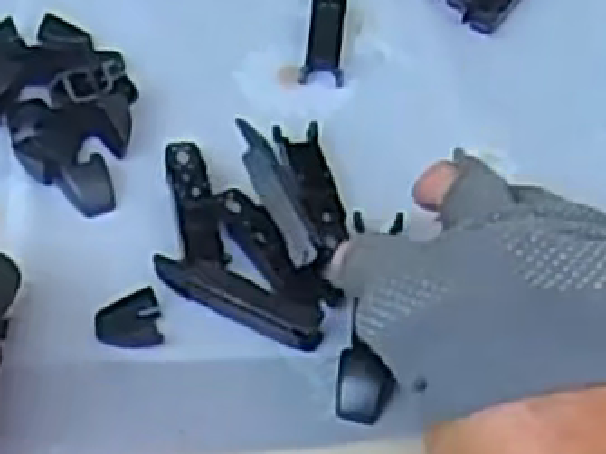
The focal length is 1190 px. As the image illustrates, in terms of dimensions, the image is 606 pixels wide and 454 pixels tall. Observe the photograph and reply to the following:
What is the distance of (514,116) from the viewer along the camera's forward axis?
0.502 m

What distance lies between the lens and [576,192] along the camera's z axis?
0.472 metres

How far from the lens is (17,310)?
0.409 metres

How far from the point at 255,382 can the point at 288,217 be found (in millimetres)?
65

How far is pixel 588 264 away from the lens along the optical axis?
0.363 m

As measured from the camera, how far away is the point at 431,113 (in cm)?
49.9

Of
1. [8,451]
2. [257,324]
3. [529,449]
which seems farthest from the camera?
[257,324]

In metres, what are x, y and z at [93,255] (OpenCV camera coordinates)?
(-0.077, 0.011, 0.430)

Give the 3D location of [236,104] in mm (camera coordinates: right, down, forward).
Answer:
(-28, -51, 491)

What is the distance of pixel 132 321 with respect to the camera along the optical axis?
41.2cm

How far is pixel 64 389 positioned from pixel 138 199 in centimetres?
8.7

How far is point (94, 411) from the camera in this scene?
15.39 inches

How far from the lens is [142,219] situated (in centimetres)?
44.3

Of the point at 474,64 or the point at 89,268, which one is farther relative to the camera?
the point at 474,64

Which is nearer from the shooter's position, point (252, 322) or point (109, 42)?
point (252, 322)

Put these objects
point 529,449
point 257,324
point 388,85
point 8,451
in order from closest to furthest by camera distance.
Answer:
point 529,449 → point 8,451 → point 257,324 → point 388,85

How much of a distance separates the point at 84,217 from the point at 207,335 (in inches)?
2.78

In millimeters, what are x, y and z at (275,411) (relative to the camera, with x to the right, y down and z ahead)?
(-9, 62, 399)

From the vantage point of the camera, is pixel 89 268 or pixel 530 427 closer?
pixel 530 427

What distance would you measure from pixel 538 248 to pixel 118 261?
0.152 m

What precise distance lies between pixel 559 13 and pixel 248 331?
23.2cm

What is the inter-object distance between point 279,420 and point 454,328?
0.247ft

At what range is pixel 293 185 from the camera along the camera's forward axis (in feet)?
1.471
